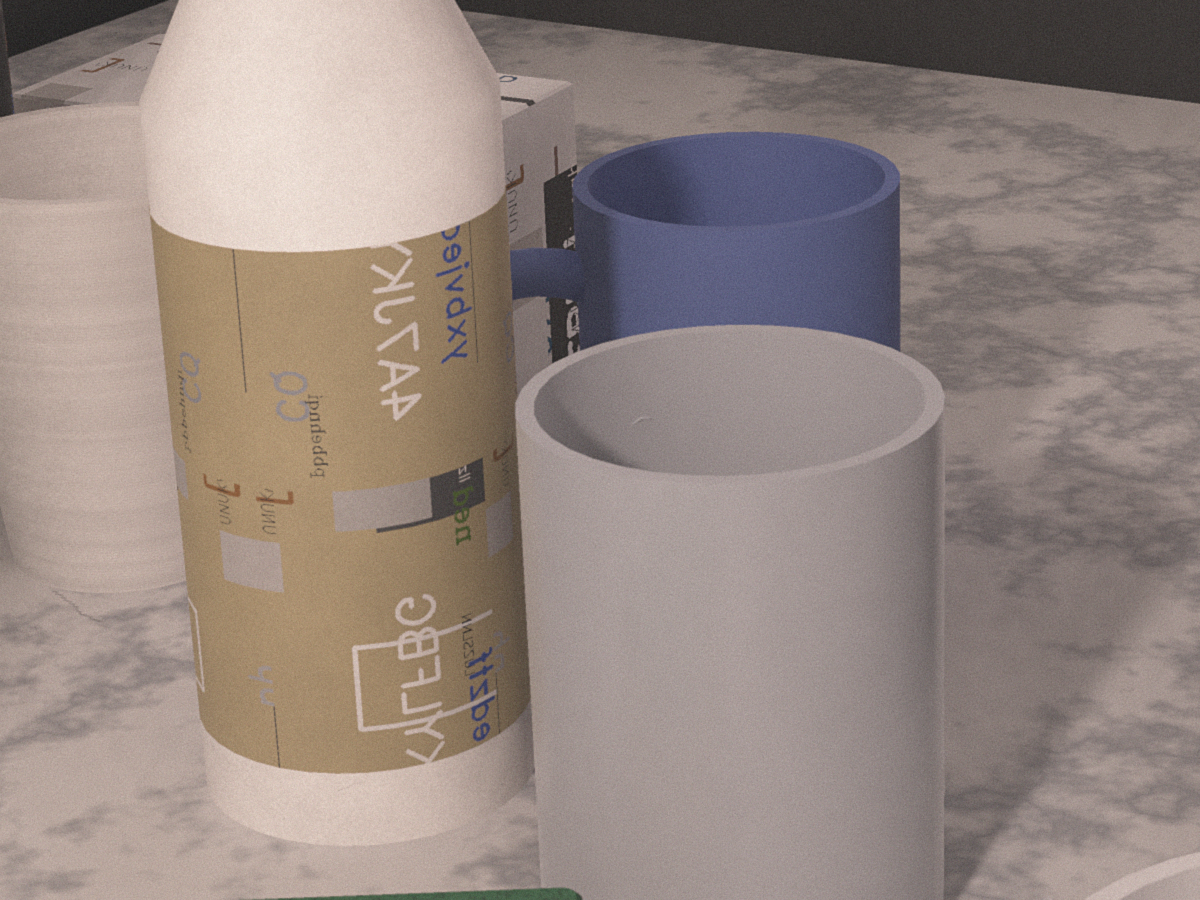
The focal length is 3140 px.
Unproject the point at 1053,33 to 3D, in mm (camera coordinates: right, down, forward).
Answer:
(146, -134, 1009)

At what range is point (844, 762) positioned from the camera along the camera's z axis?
1.661 feet

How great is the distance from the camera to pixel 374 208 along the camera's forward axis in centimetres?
53.1

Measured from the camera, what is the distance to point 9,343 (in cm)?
65.6

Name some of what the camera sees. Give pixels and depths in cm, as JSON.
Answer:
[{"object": "mug", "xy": [736, 616], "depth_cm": 49.2}]

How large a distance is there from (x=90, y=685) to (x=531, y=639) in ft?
0.492

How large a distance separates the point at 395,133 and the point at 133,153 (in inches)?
7.52

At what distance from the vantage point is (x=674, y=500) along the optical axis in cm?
48.6

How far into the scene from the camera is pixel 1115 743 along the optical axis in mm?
600

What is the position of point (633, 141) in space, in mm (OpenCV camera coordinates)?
(10, -96, 977)

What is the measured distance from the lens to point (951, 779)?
1.934ft

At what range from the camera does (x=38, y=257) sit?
643 millimetres

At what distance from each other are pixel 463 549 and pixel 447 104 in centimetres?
8.1

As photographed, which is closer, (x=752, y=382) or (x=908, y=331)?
(x=752, y=382)

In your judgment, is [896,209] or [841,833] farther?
[896,209]

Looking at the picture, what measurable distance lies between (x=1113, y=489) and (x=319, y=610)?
8.97 inches

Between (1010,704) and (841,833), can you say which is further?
(1010,704)

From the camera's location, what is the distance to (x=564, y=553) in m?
0.503
